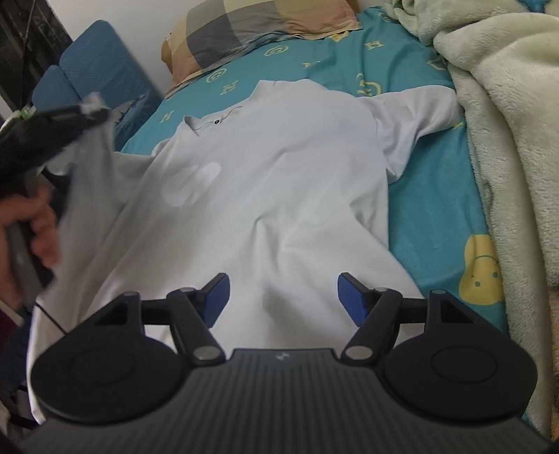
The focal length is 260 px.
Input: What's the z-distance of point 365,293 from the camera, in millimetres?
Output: Roughly 99 millimetres from the viewpoint.
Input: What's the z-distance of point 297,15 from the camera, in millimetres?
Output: Roughly 649 millimetres from the viewpoint.
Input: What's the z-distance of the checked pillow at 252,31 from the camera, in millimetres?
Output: Roughly 687 millimetres from the viewpoint.
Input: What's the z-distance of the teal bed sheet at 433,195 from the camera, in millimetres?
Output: Roughly 230 millimetres from the viewpoint.
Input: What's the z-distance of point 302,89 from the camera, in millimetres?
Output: Roughly 372 millimetres from the viewpoint.
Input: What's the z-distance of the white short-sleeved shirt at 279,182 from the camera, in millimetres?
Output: Roughly 272 millimetres from the viewpoint.
